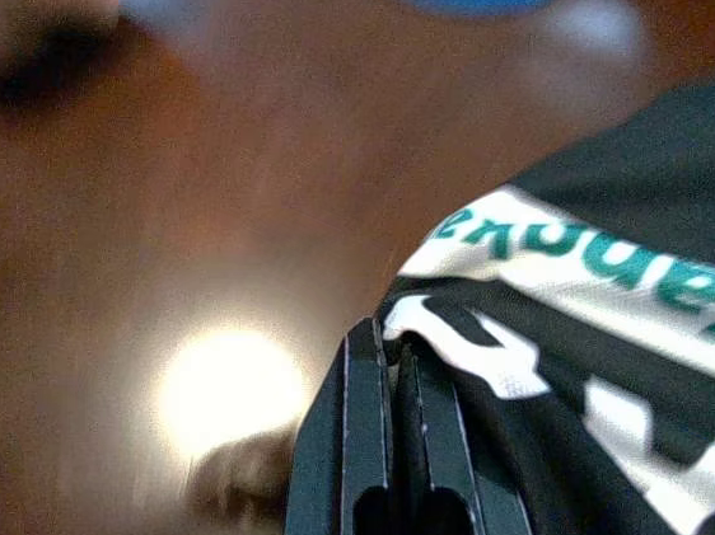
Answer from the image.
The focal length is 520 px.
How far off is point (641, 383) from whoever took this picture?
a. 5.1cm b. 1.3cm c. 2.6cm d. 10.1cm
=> d
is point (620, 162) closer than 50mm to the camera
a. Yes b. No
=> b
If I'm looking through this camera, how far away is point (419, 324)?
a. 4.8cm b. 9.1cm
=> b
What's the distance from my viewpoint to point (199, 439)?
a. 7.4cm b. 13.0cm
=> b
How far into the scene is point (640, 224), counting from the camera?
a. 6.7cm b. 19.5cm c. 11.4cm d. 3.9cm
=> c
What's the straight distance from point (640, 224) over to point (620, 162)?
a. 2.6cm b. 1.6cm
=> b
